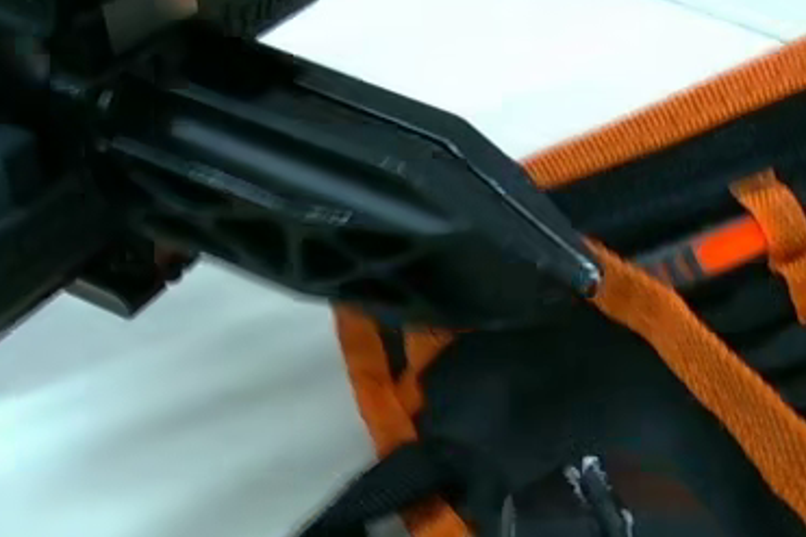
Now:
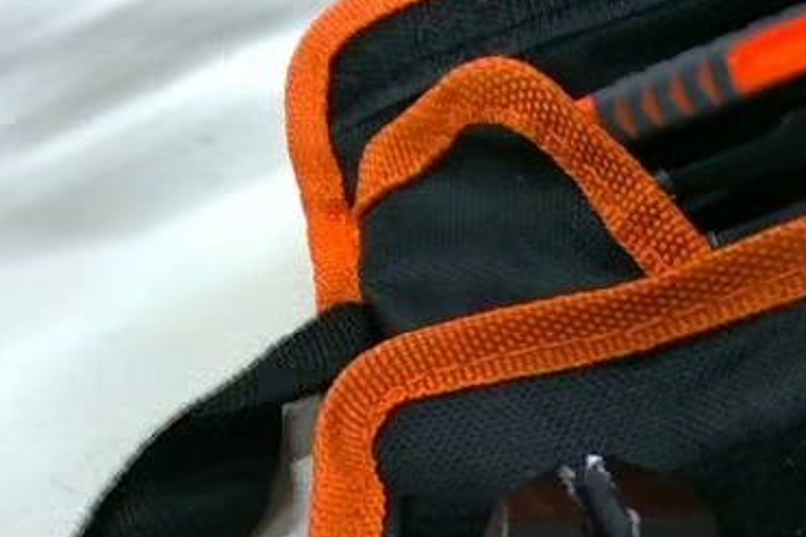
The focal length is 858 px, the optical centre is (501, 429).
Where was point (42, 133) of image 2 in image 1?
[64, 382]
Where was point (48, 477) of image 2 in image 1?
out of view
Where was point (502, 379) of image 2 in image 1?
out of view
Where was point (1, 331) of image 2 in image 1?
out of view
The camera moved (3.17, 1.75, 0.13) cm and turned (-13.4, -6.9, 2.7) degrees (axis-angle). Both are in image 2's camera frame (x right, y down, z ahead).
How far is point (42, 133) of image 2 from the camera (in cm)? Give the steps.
Match in image 1: (64, 382)
Lens distortion: small
Without the rotation = (64, 382) rotated by (13.4, 6.9, -2.7) degrees = (168, 201)
Disparity in x = 168 - 42 = 126 px
Pixels from centre = 168 - 501 = -333 px
Depth = (focal length × move right - pixels from centre × move ahead) / disparity = (858 × 3.17 - (-333) × 0.13) / 126 = (2719.86 - (-43.29)) / 126 = 2763.15 / 126 = 21.9 cm
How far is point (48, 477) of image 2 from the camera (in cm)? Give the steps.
Match in image 1: out of view, so can't triangulate
Depth ≈ 14.1 cm
